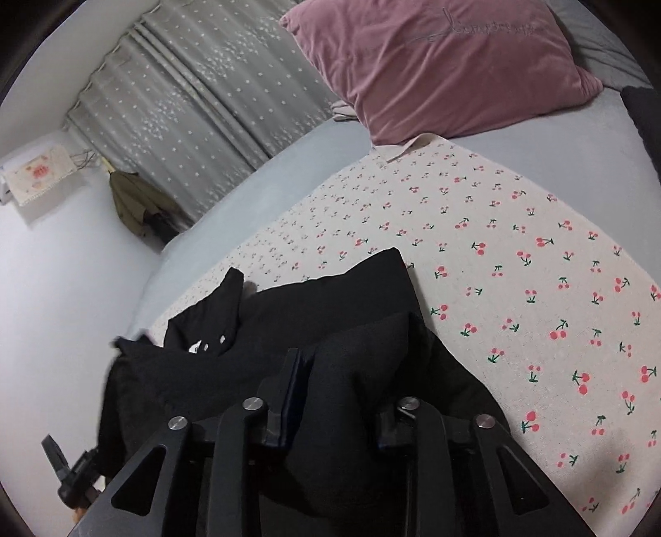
Query: delta depth point <314, 113> vs point <356, 104> (meters)? Answer in a sentence.
Result: With point <356, 104> set to zero depth, point <314, 113> sits at 1.25 m.
Query: delta depth point <253, 103> vs point <395, 445> (meters)? Answer in a sentence.
Result: With point <395, 445> set to zero depth, point <253, 103> sits at 1.40 m.
Query: delta depth point <184, 207> vs point <237, 121> (meters)? Answer in a sentence.
Result: With point <237, 121> set to zero depth, point <184, 207> sits at 0.38 m.
Query: How far from the camera would you say point <166, 146> is (meters)? Answer in a sentence.
Result: The depth of point <166, 146> is 1.51 m.
Query: What distance is there between point <314, 113> and point <237, 121> (meters)? Answer in a sentence.
Result: The segment joining point <314, 113> and point <237, 121> has a length of 0.59 m.
